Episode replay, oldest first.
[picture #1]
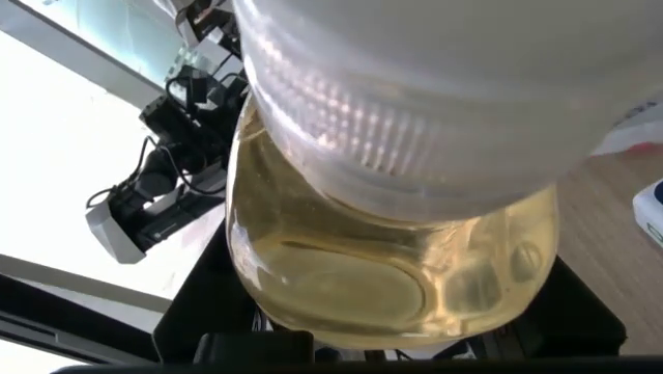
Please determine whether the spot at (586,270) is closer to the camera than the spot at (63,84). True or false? true
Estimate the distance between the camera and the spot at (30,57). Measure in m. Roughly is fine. That's 2.2 m.
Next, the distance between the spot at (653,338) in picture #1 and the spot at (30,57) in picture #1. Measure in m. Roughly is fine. The distance is about 3.1 m.
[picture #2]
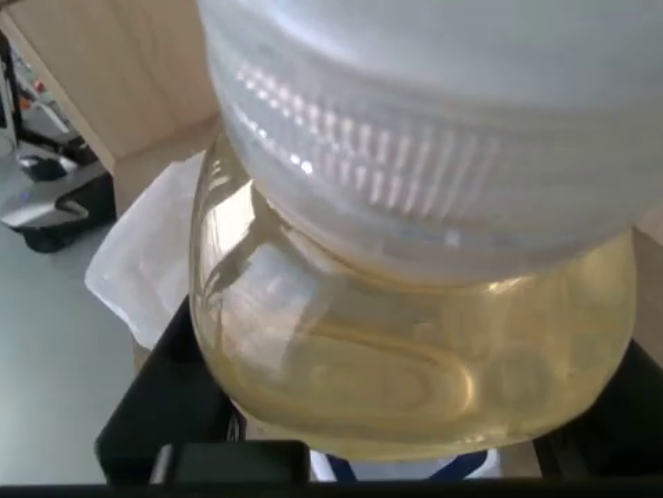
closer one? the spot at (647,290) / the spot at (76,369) Closer: the spot at (647,290)
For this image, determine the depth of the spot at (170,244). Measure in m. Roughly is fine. Depth: 0.4 m.
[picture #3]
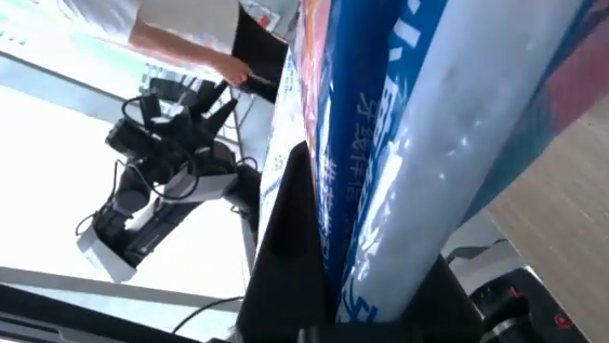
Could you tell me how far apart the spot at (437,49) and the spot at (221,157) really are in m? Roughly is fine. Just about 0.7 m.
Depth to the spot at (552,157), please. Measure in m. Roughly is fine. Its depth is about 0.3 m.
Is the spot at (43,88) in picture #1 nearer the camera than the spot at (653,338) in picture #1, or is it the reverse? The spot at (653,338) in picture #1 is the nearer one.
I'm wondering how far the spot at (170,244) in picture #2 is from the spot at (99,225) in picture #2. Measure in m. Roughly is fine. I get 1.8 m.
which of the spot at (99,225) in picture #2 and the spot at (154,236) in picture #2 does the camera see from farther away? The spot at (99,225) in picture #2, I'd say.
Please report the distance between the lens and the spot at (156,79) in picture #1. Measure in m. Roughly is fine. 2.8 m or so.
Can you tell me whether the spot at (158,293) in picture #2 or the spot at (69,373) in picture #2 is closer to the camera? The spot at (158,293) in picture #2.
